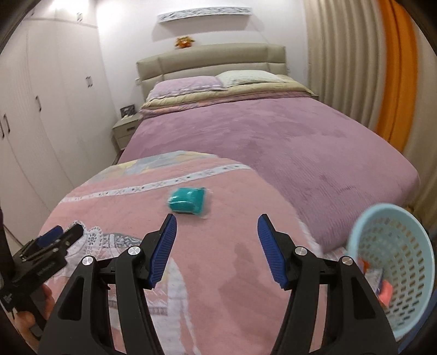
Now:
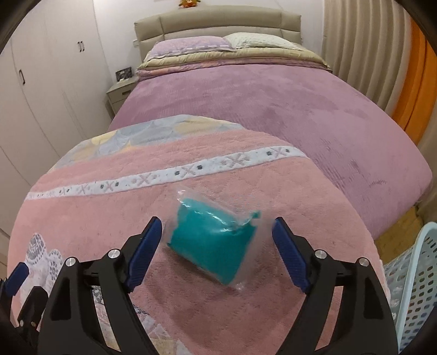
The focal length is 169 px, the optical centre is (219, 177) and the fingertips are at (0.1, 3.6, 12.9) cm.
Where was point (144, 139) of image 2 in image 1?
[157, 165]
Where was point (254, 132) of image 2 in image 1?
[219, 158]
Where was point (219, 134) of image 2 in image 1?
[200, 160]
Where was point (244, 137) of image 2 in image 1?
[213, 161]
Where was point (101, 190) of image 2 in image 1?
[133, 191]
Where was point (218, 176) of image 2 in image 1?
[197, 181]
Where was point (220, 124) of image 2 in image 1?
[201, 155]
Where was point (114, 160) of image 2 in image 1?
[138, 176]
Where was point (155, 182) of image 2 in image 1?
[165, 185]
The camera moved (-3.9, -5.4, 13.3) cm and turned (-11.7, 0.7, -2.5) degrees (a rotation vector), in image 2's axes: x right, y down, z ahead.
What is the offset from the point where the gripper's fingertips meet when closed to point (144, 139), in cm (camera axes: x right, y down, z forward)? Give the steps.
Same point in image 1: (157, 165)
Lens distortion: too large to triangulate
Depth ≈ 20.0 cm
Right of the camera ≈ -9.6 cm
Down from the camera ≈ -5.0 cm
Offset = (right, down, depth) - fingertips = (-9.6, -5.0, 20.0) - (0.1, 3.6, 12.9) = (-9.7, -8.6, 7.1) cm
If I closed now, would that point be between the fingertips? no
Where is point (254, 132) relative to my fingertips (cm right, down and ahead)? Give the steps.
Same point in image 1: (219, 158)
Lens distortion: small
Corrected for the turn = (219, 158) rotated by (11.7, -0.7, 2.5) degrees = (219, 122)
Disparity in x = 219 - 254 = -35 px
Pixels from centre = 219 - 219 = 0 px
Depth = (focal length × move right - pixels from centre × move ahead) / disparity = (169 × (-3.9) - 0 × 13.3) / (-35) = (-659.1 - 0) / (-35) = -659.1 / (-35) = 18.8 cm
Right of the camera ≈ 4.1 cm
Down from the camera ≈ -5.3 cm
Offset = (right, down, depth) - fingertips = (4.1, -5.3, 18.8) - (0.1, 3.6, 12.9) = (4.0, -8.9, 5.9) cm
If I closed now, would that point be between the fingertips? no
